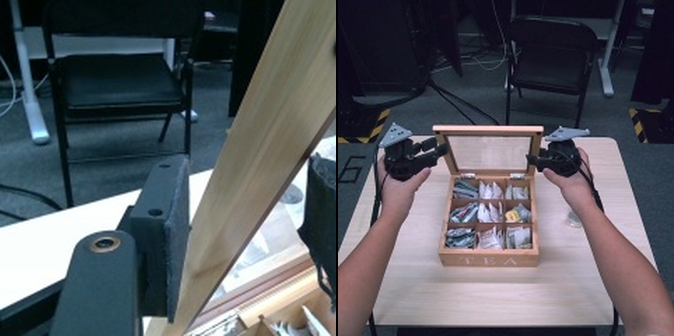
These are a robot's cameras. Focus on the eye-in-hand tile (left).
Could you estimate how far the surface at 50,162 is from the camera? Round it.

1.6 m

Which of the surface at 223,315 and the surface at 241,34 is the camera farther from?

the surface at 241,34

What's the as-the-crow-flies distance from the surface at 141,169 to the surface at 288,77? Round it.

1.5 m

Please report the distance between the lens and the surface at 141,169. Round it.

1.6 m

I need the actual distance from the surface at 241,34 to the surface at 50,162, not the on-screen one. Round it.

0.9 m

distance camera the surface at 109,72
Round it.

1.3 m

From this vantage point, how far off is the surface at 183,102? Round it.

1.2 m

